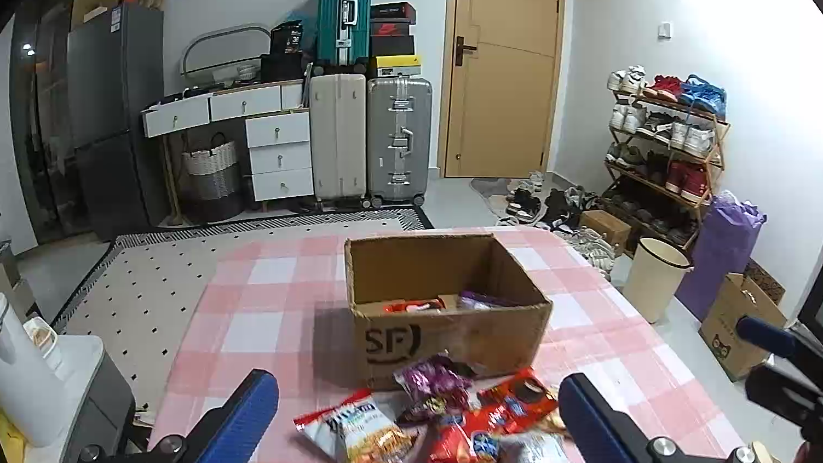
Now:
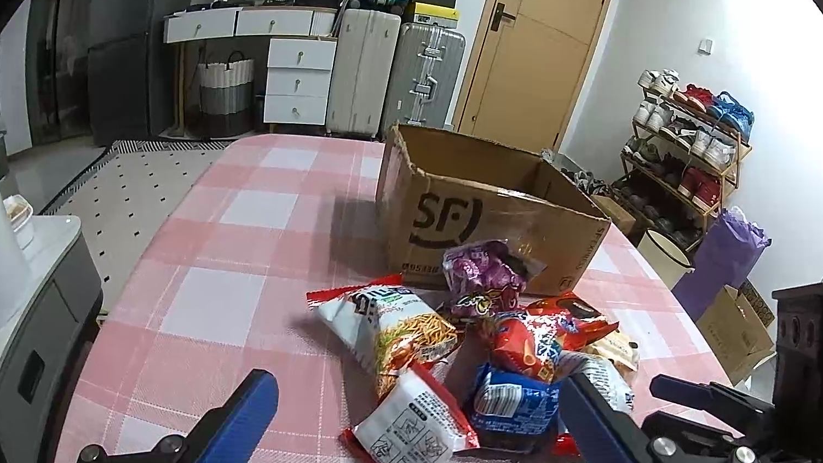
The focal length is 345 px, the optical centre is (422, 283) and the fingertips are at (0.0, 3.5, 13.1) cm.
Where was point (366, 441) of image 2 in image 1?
out of view
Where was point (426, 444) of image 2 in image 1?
out of view
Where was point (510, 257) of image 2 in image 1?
[453, 363]
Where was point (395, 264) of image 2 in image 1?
[363, 379]
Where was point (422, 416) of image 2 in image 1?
out of view
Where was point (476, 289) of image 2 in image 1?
[427, 395]
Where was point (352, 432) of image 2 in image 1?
out of view
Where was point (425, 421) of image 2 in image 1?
out of view
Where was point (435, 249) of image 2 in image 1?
[391, 365]
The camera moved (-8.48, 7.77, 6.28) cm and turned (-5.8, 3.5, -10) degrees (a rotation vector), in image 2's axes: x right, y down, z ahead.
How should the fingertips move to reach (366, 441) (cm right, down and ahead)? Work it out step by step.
Same point in image 1: out of view, so can't triangulate
Depth by eye ≈ 20.8 cm
Right of the camera ≈ -3.7 cm
Down from the camera ≈ 10.4 cm
Offset = (right, down, depth) − fingertips = (-3.7, 10.4, 20.8) − (0.0, 3.5, 13.1) = (-3.7, 6.9, 7.7) cm
Between the fingers? no
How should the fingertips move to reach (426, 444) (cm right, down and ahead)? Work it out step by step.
Same point in image 1: out of view, so can't triangulate
Depth by eye ≈ 19.3 cm
Right of the camera ≈ 0.3 cm
Down from the camera ≈ 9.8 cm
Offset = (right, down, depth) − fingertips = (0.3, 9.8, 19.3) − (0.0, 3.5, 13.1) = (0.3, 6.3, 6.2) cm
Between the fingers? no
